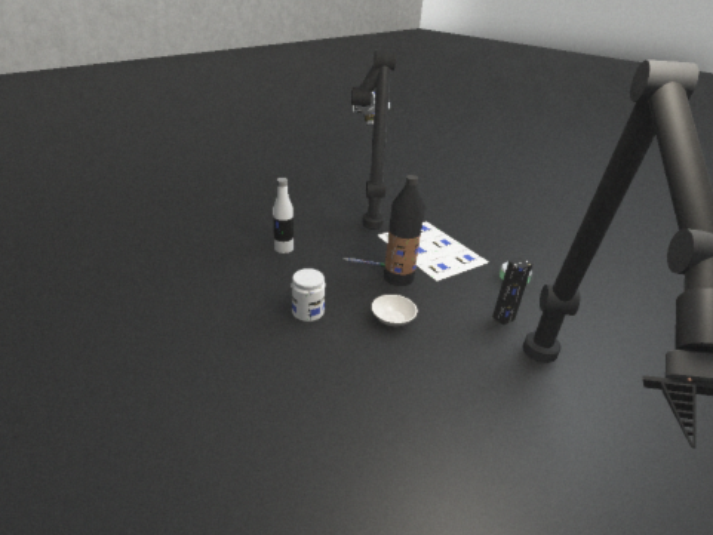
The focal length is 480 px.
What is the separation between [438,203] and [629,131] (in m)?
1.035

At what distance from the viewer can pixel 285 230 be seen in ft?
4.664

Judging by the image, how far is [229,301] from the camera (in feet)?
4.090

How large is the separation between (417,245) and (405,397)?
1.462 feet

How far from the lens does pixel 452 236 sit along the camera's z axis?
5.308 ft

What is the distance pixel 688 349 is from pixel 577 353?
2.041 ft

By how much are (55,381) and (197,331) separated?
0.314 metres

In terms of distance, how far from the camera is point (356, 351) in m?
1.121

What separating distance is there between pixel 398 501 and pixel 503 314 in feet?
1.909

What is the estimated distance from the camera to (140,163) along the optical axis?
78.25 inches

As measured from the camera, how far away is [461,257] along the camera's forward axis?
150.9 centimetres

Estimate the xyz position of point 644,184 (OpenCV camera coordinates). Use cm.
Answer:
(122.1, -35.3, 209.8)

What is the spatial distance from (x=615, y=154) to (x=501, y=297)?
0.476m

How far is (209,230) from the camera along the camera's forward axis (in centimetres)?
155.3

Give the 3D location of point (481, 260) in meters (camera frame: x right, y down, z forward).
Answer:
(0.385, -0.023, 1.501)

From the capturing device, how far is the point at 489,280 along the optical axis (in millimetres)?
1408

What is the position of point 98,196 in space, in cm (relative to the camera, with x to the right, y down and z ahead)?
(-95.6, -26.3, 171.1)

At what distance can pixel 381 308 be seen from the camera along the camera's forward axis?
49.13 inches
